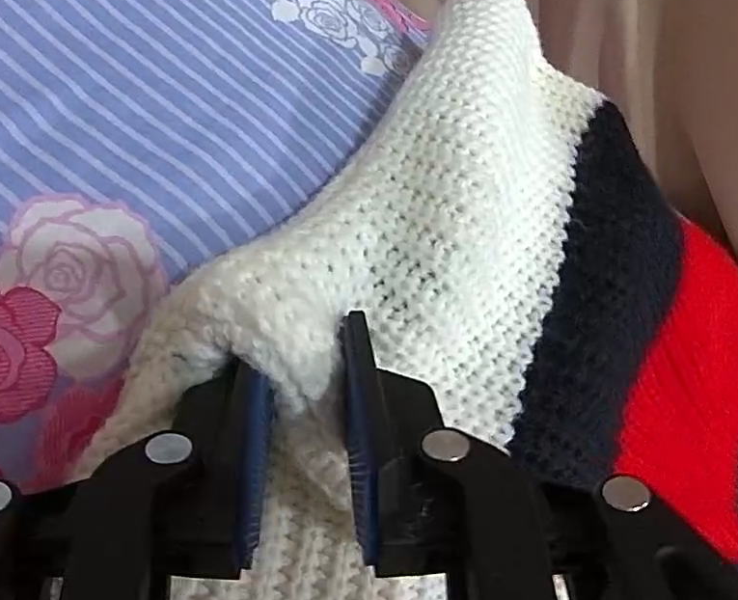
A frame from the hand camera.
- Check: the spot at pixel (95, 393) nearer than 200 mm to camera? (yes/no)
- yes
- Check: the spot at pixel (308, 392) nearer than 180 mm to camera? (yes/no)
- yes
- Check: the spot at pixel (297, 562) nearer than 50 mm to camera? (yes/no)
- no
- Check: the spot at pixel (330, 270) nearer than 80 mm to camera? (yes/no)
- no
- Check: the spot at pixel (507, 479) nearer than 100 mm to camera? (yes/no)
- yes
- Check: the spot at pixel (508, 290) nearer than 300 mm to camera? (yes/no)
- yes
